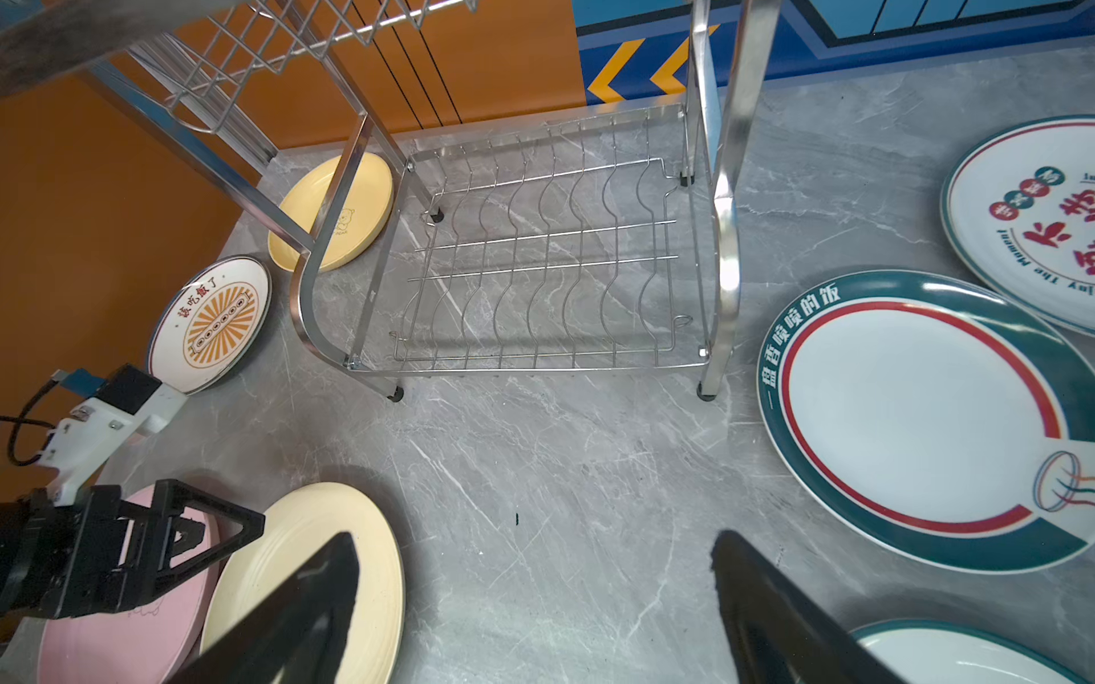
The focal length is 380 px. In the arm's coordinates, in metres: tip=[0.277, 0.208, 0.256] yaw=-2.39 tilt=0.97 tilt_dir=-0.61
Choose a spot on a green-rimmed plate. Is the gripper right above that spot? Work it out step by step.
Green-rimmed plate: pixel (925, 393)
Where the gripper would land: (622, 542)
Error right in the picture ≈ 0.233 m
Error up in the picture ≈ 0.091 m
Picture right, in the arm's axes = (cos(yaw), sin(yaw)) = (cos(-2.39), sin(-2.39)) = (-0.731, -0.683)
Picture up, in the arm's axes = (-sin(yaw), cos(yaw)) = (0.683, -0.731)
Move = error right · picture right + error up · picture up = 0.233 · (-0.731, -0.683) + 0.091 · (0.683, -0.731) = (-0.108, -0.226) m
New position = tip + move = (0.277, 0.208) + (-0.108, -0.226) = (0.169, -0.018) m
Distance to move = √((-0.108)² + (-0.226)²) = 0.250 m
Lined up (within 0.02 m)? 0.250 ≥ 0.02, so no
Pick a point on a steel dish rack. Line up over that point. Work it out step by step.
Steel dish rack: pixel (556, 245)
Where the gripper would land: (622, 542)
Error right in the picture ≈ -0.043 m
Error up in the picture ≈ 0.282 m
Picture right, in the arm's axes = (cos(yaw), sin(yaw)) = (cos(-2.39), sin(-2.39)) = (-0.731, -0.683)
Picture up, in the arm's axes = (-sin(yaw), cos(yaw)) = (0.683, -0.731)
Move = error right · picture right + error up · picture up = -0.043 · (-0.731, -0.683) + 0.282 · (0.683, -0.731) = (0.224, -0.177) m
New position = tip + move = (0.277, 0.208) + (0.224, -0.177) = (0.501, 0.031) m
Distance to move = √(0.224² + (-0.177)²) = 0.285 m
Lined up before moving (within 0.02 m)? 0.285 ≥ 0.02, so no
